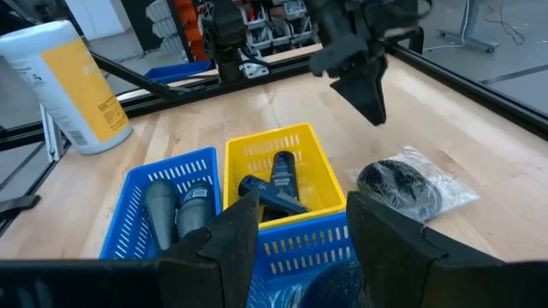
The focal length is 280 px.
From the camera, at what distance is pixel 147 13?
2.338 meters

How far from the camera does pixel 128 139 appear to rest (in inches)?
21.23

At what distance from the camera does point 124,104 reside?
635 mm

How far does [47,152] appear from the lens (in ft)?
1.855

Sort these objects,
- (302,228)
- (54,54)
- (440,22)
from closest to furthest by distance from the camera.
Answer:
1. (302,228)
2. (54,54)
3. (440,22)

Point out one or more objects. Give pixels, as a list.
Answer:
- clear wrapper (402,183)

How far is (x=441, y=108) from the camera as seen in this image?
0.426 m

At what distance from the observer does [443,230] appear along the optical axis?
26.6 cm

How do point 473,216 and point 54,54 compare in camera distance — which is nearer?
point 473,216

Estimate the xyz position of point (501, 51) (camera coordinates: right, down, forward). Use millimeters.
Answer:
(1918, -886, 2334)

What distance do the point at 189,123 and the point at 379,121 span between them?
1.183 ft

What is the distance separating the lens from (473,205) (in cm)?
28.2

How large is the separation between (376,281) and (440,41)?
3359 millimetres

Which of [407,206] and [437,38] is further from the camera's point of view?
[437,38]

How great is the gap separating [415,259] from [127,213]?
0.309 metres

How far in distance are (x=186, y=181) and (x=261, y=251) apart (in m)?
0.169

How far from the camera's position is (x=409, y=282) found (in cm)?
6.6

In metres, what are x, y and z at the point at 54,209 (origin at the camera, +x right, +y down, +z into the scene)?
(-0.329, 0.079, 0.408)
